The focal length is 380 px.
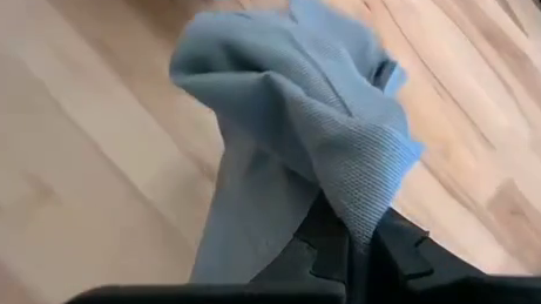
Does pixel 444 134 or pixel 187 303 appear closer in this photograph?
pixel 187 303

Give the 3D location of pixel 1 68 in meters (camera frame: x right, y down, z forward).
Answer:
(-0.198, -0.062, 0.300)

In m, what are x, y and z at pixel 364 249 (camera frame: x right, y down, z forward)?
(0.020, 0.021, 0.081)

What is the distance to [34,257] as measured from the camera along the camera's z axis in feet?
0.946

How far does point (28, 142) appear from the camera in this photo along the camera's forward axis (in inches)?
11.70

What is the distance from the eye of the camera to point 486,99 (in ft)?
1.221

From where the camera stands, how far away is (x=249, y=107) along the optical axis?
0.381 ft

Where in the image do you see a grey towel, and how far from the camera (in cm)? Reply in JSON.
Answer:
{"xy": [336, 189], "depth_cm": 8.9}

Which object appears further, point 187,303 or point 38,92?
point 38,92

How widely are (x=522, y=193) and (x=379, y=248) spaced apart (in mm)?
381

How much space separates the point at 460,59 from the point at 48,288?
41.1cm

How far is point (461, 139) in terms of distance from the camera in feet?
1.186

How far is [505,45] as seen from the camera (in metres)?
0.385

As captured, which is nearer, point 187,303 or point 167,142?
point 187,303

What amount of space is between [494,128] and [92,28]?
0.385m

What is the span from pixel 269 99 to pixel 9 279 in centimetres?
26.9

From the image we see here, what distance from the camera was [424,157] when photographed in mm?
351

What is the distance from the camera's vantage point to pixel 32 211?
292 millimetres
